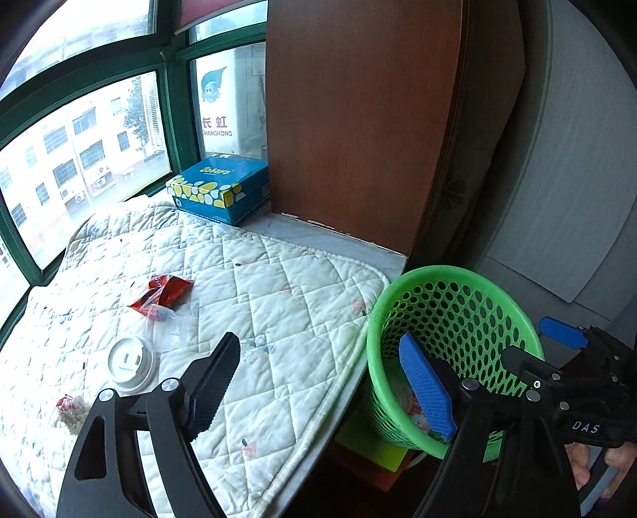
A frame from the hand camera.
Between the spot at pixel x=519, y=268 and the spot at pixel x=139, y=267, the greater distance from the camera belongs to the spot at pixel x=519, y=268.
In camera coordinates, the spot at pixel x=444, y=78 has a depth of 207 mm.
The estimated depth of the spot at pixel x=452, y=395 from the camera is 66 mm.
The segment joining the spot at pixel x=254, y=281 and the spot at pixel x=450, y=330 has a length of 347 mm.
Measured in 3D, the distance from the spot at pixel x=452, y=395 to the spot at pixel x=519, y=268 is 671 mm.
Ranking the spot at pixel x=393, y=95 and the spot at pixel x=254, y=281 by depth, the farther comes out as the spot at pixel x=254, y=281.
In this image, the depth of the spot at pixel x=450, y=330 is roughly 384 mm.
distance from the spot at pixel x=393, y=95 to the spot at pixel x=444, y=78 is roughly 78 mm
